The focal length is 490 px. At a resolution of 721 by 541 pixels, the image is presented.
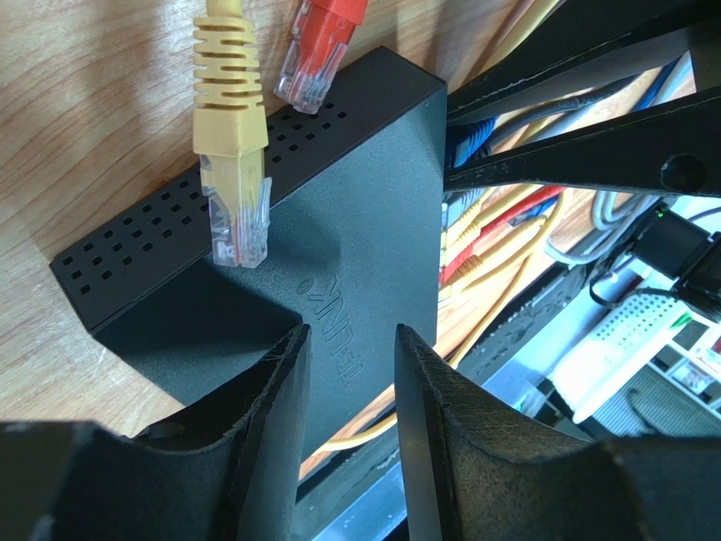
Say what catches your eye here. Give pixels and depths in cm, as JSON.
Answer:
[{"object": "loose yellow plug", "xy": [235, 214], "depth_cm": 9.1}]

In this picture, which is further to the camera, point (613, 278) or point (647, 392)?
point (647, 392)

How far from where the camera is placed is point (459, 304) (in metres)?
0.32

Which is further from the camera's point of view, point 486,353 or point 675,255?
point 675,255

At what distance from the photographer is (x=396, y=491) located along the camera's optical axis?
594 millimetres

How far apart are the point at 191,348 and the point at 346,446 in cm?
20.0

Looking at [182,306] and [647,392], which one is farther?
[647,392]

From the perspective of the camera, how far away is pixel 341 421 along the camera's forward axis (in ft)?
0.73

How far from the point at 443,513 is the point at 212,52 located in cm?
8.0

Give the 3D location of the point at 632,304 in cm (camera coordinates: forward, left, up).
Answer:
(88.1, -48.9, -6.2)

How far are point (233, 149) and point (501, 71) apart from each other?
0.268 feet

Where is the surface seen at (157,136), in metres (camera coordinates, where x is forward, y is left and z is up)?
(0.106, 0.045, 0.029)

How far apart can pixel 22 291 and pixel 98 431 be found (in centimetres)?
9.4

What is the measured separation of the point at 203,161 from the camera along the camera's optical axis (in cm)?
8.8

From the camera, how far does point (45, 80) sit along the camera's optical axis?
8.5cm

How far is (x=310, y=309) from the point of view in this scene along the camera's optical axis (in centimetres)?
14.6

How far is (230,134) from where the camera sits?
0.08 m

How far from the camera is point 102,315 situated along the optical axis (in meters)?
0.10
